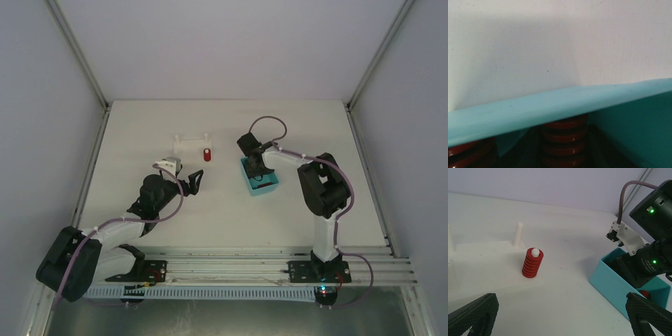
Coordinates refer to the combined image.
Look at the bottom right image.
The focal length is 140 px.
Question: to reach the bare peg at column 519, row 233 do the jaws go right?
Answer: No.

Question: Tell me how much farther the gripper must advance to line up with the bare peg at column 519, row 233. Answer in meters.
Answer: 0.206

